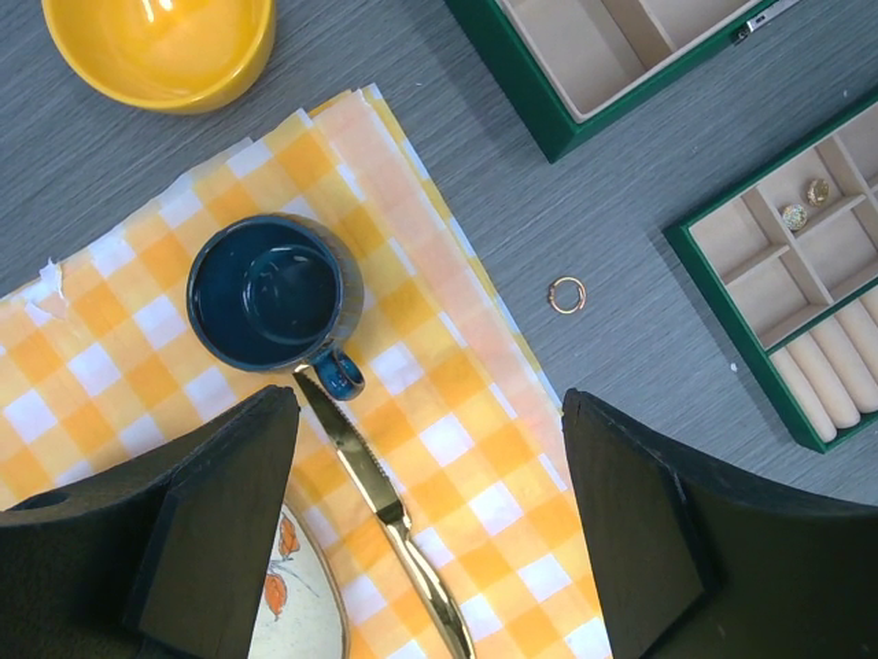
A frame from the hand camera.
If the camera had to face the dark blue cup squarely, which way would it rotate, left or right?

Left.

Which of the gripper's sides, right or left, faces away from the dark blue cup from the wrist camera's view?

Right.

